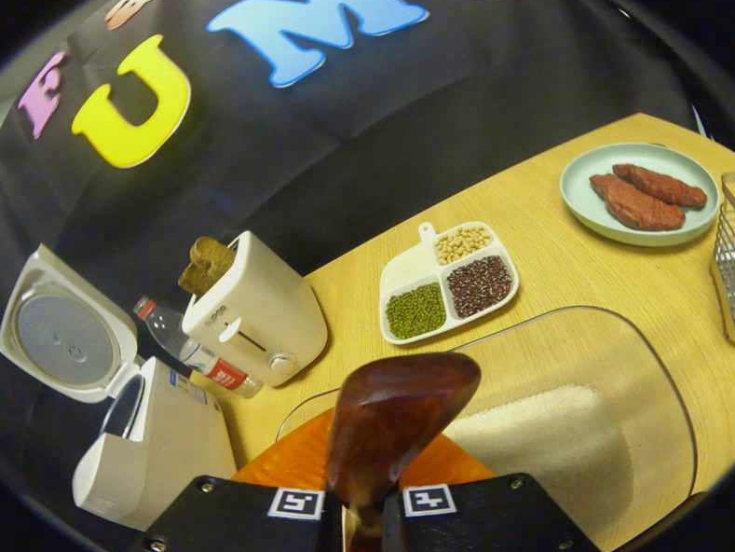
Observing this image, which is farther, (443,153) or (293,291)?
(443,153)

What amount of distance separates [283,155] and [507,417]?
21.08 inches

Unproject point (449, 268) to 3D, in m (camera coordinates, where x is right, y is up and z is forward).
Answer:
(0.093, 0.010, 0.333)

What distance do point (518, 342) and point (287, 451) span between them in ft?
0.69

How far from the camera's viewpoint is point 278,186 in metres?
0.52

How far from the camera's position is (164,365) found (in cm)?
31.7

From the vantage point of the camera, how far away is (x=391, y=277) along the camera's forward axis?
38.5 cm

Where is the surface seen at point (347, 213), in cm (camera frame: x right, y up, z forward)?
(-3.8, 13.2, 55.3)

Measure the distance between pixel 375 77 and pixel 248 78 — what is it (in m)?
0.23

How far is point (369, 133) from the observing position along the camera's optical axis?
46.9cm

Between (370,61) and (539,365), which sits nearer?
(539,365)

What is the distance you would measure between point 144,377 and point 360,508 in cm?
37.3

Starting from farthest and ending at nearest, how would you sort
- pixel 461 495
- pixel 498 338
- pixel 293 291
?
pixel 293 291
pixel 498 338
pixel 461 495

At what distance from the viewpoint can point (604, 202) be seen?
0.841 feet

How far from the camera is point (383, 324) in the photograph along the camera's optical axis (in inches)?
12.65

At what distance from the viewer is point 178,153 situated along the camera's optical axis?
0.45m

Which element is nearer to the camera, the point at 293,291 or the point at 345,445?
the point at 345,445

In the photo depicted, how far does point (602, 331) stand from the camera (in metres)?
0.18

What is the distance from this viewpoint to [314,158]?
1.606ft

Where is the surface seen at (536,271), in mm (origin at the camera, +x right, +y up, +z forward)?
(173, 6, 273)

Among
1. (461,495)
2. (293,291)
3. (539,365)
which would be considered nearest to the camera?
(461,495)

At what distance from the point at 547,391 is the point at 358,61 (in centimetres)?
57.7

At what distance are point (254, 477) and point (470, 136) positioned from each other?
22.92 inches
